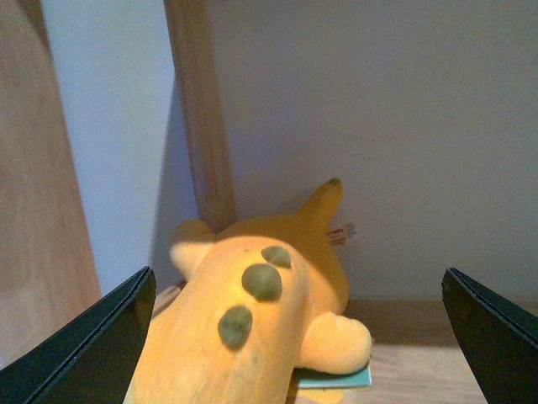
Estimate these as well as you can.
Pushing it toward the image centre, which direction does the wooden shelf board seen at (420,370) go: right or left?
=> left
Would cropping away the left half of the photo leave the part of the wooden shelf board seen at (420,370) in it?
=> yes
